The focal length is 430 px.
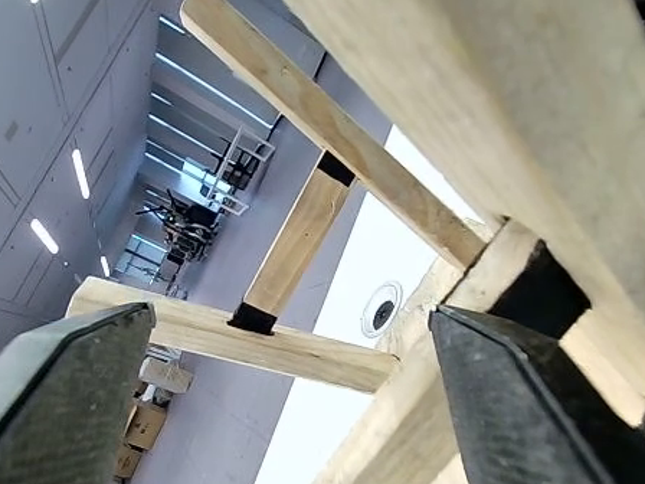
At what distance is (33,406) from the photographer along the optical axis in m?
0.06

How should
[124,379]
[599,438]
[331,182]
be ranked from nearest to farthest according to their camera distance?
[599,438] < [124,379] < [331,182]

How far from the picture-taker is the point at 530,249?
0.09 metres

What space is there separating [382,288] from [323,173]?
0.661 feet

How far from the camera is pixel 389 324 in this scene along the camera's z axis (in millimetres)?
342

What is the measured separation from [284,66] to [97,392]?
0.538 ft

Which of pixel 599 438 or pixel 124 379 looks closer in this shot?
pixel 599 438

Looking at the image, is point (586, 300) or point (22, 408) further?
point (586, 300)

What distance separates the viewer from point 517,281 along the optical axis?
9.1 centimetres

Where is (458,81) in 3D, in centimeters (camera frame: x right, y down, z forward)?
(2.0, -2.3, 6.9)

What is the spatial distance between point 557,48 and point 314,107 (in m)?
0.14

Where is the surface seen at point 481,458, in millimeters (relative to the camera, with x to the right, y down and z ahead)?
(28, 38, 74)

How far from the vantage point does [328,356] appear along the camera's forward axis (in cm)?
24.3

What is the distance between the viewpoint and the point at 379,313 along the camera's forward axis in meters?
0.38

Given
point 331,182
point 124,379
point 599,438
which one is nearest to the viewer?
point 599,438

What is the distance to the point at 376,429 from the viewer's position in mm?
98

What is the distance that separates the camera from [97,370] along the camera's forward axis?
0.07m

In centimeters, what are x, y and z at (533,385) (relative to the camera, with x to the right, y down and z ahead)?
(3.0, 2.1, 6.2)

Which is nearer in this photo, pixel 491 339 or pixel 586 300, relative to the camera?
pixel 491 339

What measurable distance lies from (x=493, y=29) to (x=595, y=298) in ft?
0.21

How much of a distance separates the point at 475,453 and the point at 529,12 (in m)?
0.07

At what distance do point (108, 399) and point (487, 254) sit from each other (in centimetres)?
8.3

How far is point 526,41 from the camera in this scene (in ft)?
0.22
